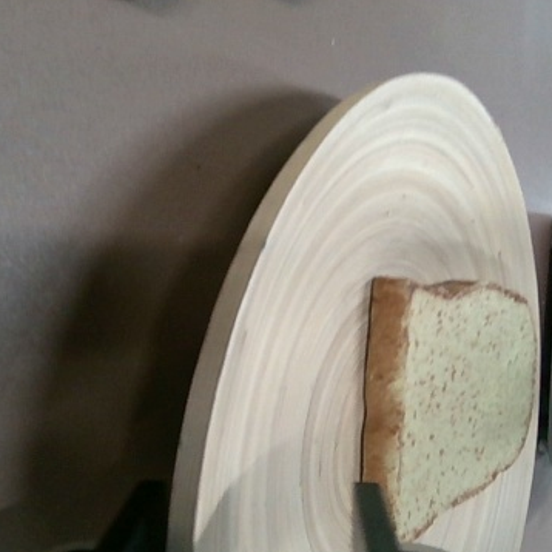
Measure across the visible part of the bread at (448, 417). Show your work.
True size ≈ 11.1 cm
Edge pixels: (444, 512), (454, 281)
Size in pixels = √((454 − 444)² + (512 − 281)²) = 231 px
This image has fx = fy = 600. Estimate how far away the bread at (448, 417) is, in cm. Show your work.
Depth = focal length × true size / size in pixels = 600 × 11.1 / 231 = 28.8 cm
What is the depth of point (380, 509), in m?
0.143
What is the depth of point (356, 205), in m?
0.220
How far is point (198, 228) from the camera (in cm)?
19.0
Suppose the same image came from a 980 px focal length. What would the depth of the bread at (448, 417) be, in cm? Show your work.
Depth = focal length × true size / size in pixels = 980 × 11.1 / 231 = 47.1 cm
